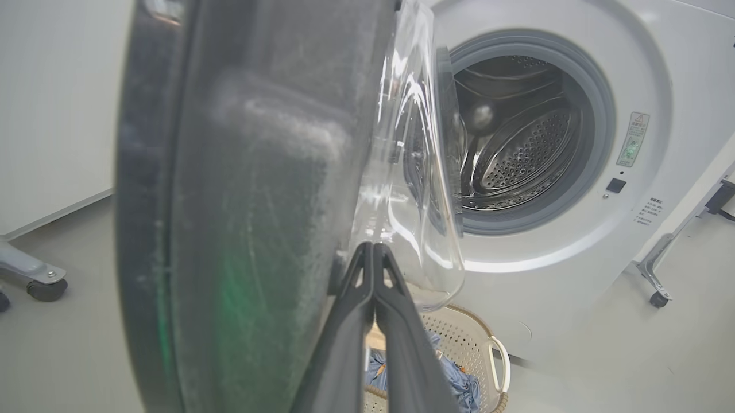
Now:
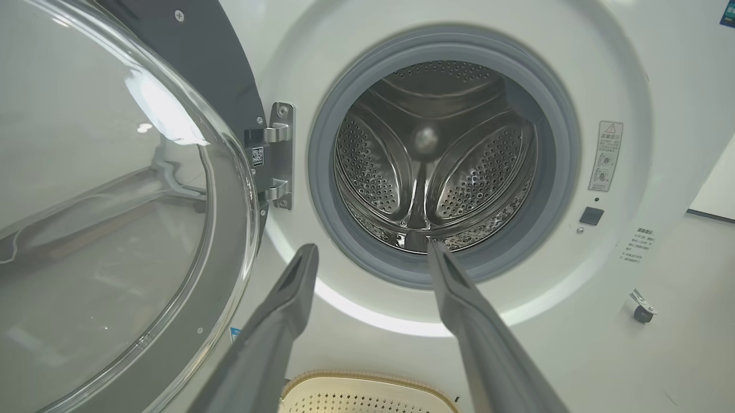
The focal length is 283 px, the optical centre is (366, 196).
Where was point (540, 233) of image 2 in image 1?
[572, 196]
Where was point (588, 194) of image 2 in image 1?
[615, 168]
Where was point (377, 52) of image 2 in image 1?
[471, 46]
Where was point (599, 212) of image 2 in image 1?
[622, 183]
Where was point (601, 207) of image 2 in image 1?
[624, 179]
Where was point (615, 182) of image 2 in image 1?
[638, 160]
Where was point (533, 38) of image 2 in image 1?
[588, 44]
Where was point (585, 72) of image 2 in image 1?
[625, 73]
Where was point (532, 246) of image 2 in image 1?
[564, 206]
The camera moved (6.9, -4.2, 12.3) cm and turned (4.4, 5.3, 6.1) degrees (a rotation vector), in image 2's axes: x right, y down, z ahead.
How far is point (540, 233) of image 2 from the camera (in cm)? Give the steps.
Match in image 1: (572, 196)
Lens distortion: small
With the camera's turn undone = (572, 196) rotated by (-4.4, -5.3, -6.1) degrees = (534, 198)
Disparity in y = 198 - 233 = -35 px
Pixels from centre = 198 - 196 = 2 px
Depth = (focal length · move down - pixels from centre · move ahead) / disparity = (283 · (-4.2) - 2 · 12.3) / (-35) = (-1188.6 - 24.6) / (-35) = -1213.2 / (-35) = 34.7 cm
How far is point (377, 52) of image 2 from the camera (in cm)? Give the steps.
Match in image 1: (471, 46)
Lens distortion: small
With the camera's turn undone = (471, 46) rotated by (-4.4, -5.3, -6.1) degrees = (425, 68)
Disparity in x = 425 - 377 = 48 px
Pixels from centre = 425 - 366 = 59 px
Depth = (focal length · move right - pixels from centre · move ahead) / disparity = (283 · 6.9 - 59 · 12.3) / 48 = (1952.7 - 725.7) / 48 = 1227 / 48 = 25.6 cm
